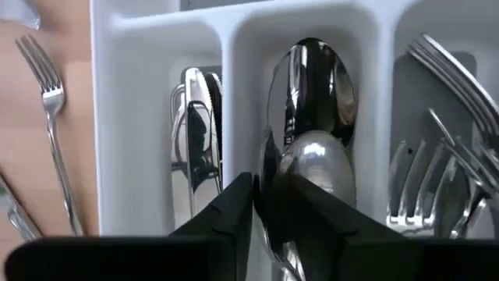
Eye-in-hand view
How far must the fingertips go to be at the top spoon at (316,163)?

2.0 cm from the fingertips.

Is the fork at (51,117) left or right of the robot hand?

Left, no doubt.

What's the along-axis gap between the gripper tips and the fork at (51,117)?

8.4 cm.

